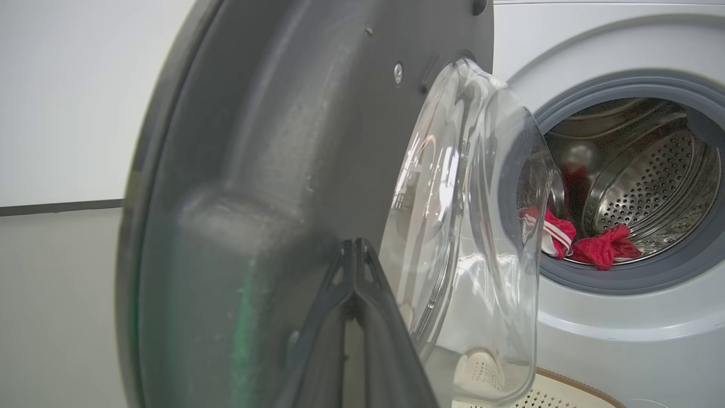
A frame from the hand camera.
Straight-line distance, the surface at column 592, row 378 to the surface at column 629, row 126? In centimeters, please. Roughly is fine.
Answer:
approx. 49 cm
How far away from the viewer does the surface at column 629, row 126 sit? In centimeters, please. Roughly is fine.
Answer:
approx. 54 cm
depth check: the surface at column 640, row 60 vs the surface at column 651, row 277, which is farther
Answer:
the surface at column 651, row 277
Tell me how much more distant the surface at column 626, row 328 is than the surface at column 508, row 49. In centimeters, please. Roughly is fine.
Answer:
approx. 6 cm
